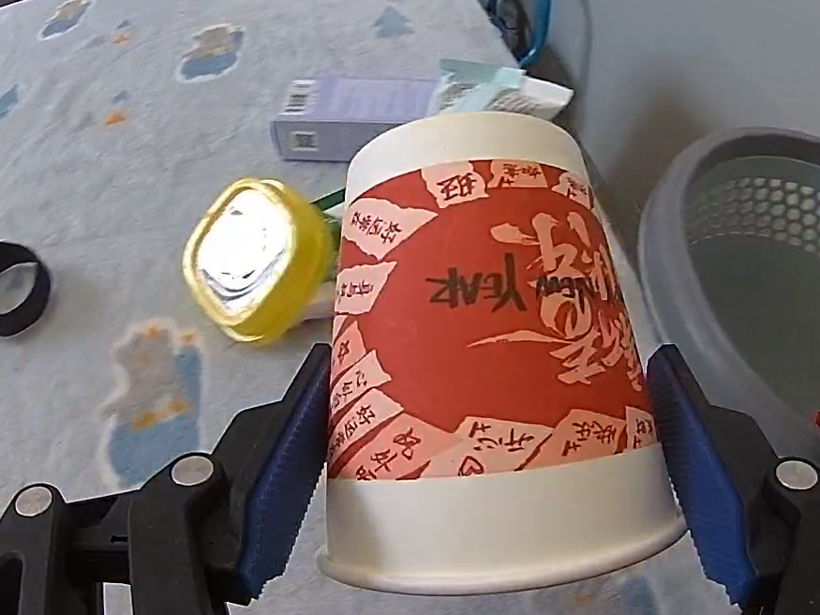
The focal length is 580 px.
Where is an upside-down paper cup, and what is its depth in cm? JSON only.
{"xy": [492, 337], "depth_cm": 8.8}
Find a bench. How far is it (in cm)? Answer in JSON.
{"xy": [23, 149], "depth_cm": 31.1}
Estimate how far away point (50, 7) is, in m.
0.460
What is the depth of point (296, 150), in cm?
32.2
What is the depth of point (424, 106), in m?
0.322
